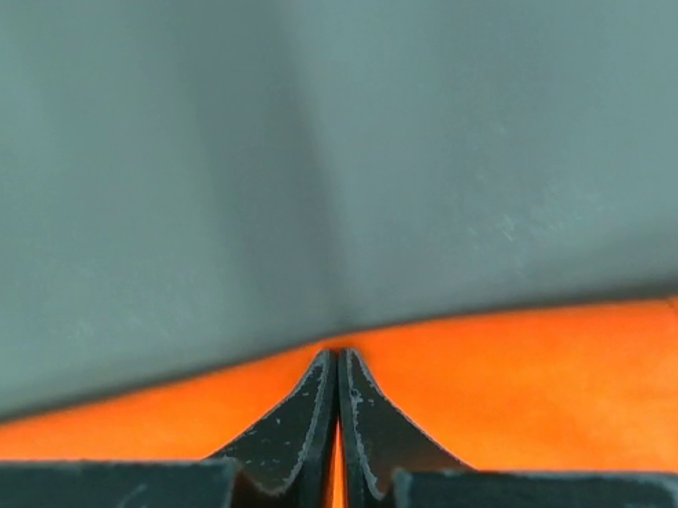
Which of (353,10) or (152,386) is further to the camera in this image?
(152,386)

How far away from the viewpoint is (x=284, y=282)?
0.475ft

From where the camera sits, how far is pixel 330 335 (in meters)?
0.148

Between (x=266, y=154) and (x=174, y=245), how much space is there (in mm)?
34

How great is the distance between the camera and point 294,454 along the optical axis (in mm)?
77

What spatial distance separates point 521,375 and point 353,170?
0.233 feet

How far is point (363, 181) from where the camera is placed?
0.138 metres

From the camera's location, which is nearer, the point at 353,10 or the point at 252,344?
the point at 353,10

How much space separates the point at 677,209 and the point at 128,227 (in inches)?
5.63

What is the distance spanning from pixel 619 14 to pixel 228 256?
112 mm

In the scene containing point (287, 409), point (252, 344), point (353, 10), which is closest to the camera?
point (287, 409)

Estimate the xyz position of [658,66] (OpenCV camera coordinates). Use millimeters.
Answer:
(77, -45, 130)

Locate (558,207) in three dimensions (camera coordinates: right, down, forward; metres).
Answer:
(0.057, -0.012, 0.139)

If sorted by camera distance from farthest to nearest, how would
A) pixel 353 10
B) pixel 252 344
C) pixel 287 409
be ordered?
pixel 252 344
pixel 353 10
pixel 287 409

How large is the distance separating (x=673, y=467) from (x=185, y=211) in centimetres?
15.2

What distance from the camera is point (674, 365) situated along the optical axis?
0.447 ft

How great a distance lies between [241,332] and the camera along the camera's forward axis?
5.85 inches

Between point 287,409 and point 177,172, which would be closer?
point 287,409

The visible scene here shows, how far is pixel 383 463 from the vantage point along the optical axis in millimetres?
73

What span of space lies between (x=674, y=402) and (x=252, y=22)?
0.145 metres

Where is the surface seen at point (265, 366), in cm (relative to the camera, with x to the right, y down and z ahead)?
(-2.0, 3.1, 14.8)

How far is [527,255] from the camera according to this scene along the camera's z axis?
142 mm

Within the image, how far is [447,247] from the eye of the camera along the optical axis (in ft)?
0.466
